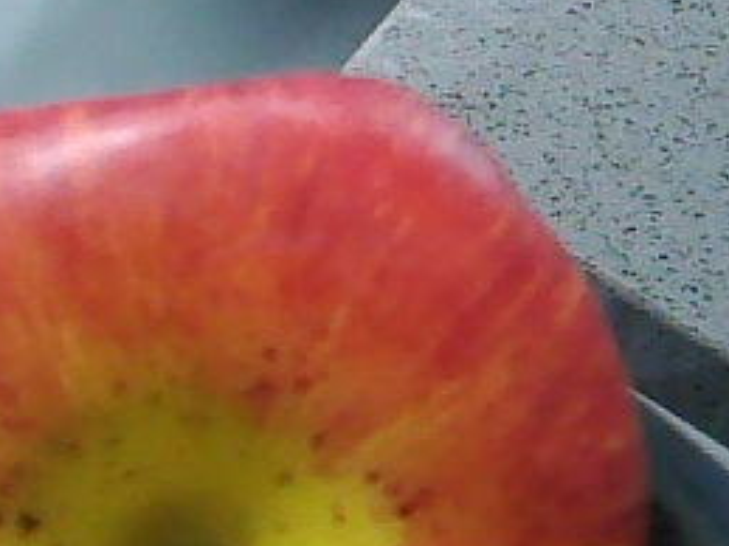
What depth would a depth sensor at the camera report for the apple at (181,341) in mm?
Maybe 88 millimetres.
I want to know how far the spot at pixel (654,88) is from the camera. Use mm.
It's roughly 406 millimetres from the lens.
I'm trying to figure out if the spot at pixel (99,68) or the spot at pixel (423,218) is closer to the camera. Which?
The closer one is the spot at pixel (423,218).
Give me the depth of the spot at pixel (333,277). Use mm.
The camera is 90 millimetres from the spot at pixel (333,277).
